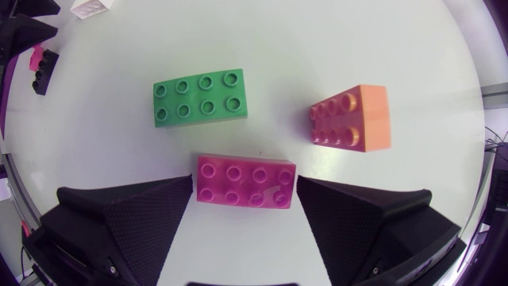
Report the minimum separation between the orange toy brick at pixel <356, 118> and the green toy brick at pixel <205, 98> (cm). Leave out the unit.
4.4

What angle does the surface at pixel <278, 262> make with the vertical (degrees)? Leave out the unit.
90

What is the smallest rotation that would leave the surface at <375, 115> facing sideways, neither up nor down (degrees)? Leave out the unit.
89

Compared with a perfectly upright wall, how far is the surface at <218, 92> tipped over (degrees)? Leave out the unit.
89

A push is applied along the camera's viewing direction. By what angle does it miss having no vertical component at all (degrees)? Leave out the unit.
86

